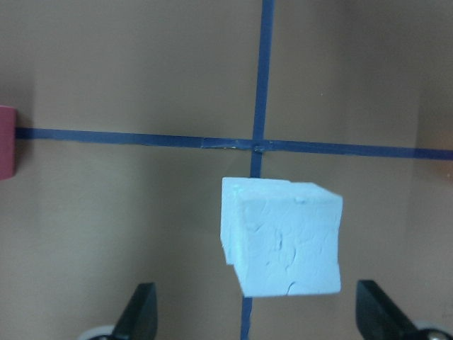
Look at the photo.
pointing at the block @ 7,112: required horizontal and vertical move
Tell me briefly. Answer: I'd say 0.208 m to the left and 0.095 m up.
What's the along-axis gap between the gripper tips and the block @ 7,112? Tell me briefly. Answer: About 0.139 m.
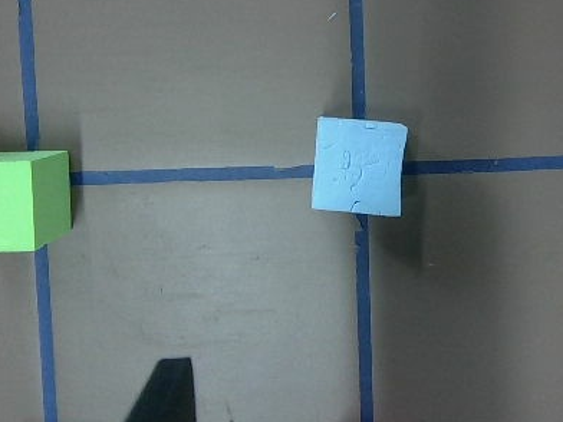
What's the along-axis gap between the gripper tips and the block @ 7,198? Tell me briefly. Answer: About 0.290 m.
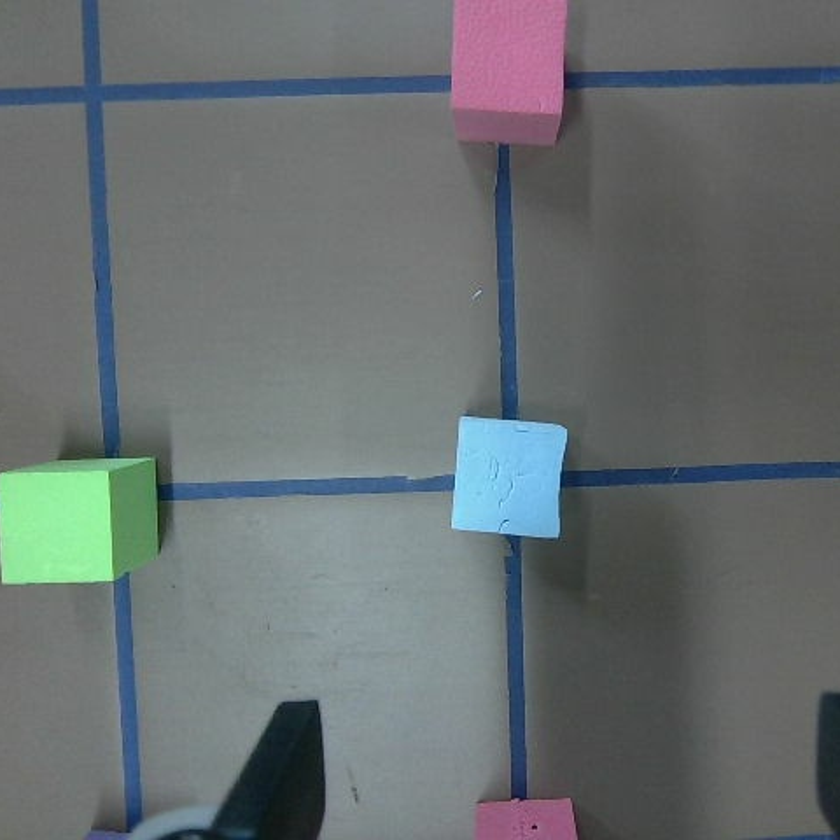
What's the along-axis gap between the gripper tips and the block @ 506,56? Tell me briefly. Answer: About 0.308 m.
